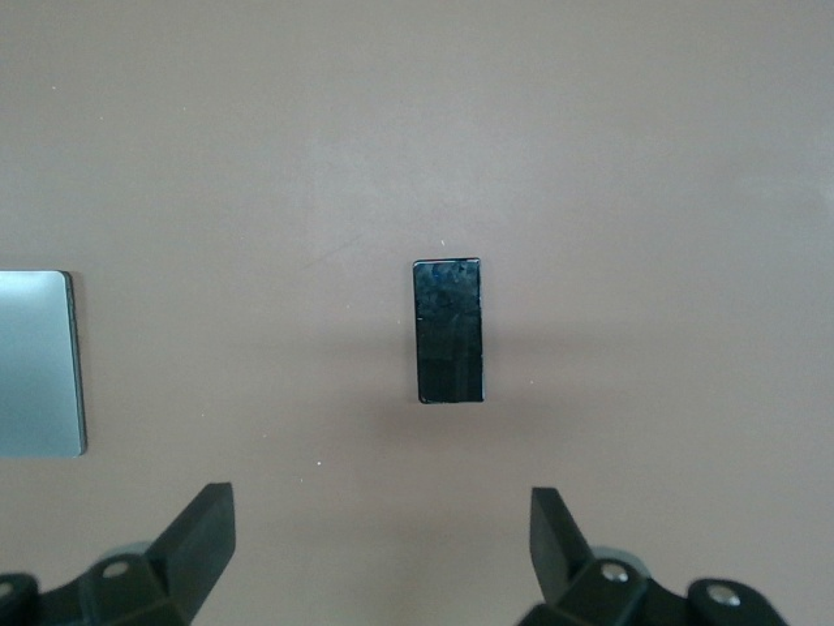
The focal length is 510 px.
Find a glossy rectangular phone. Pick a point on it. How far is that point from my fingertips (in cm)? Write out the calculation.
Where the fingertips would meet: pixel (387, 498), depth ~ 16.4 cm
Glossy rectangular phone: pixel (447, 283), depth ~ 53.8 cm
Forward = object depth - fingertip depth = 53.8 - 16.4 = 37.4 cm
Right of the fingertips ~ 4.0 cm
Down from the fingertips ~ -9.3 cm
Straight-line distance = sqrt(forward**2 + right**2 + down**2) = sqrt(37.4**2 + 4.0**2 + (-9.3)**2) = 38.7 cm
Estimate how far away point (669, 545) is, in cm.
57.4
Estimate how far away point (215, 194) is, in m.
0.538
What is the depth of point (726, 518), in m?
0.569
